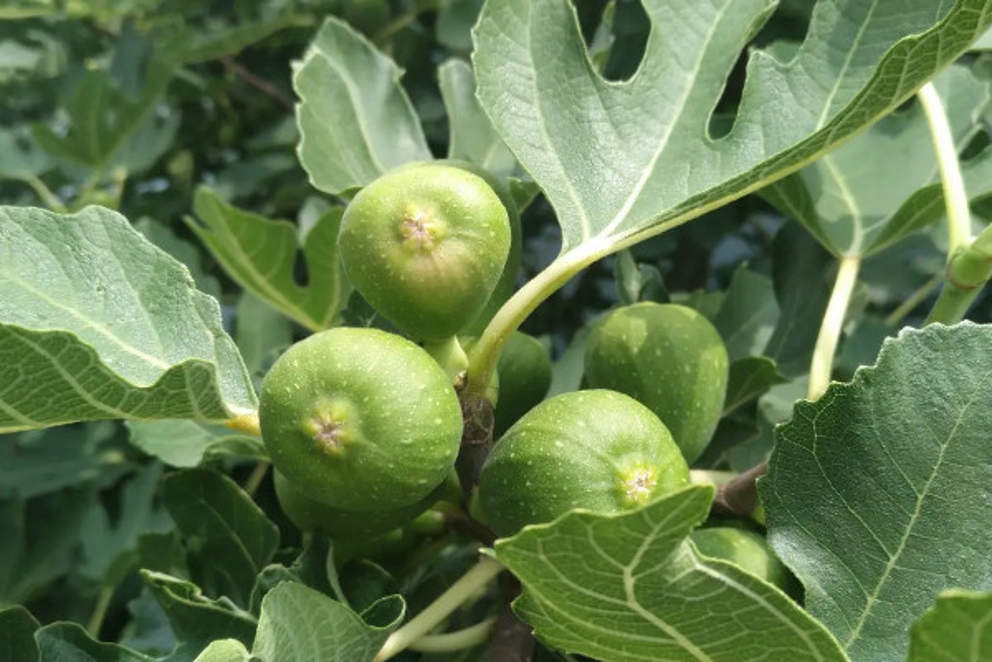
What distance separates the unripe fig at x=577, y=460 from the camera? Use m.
0.348 m
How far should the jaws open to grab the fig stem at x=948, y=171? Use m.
0.004 m
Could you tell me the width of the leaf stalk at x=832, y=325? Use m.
0.005 m
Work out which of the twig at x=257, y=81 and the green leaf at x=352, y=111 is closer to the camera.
the green leaf
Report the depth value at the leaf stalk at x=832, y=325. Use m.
0.407 m
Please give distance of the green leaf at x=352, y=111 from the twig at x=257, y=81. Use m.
0.261 m
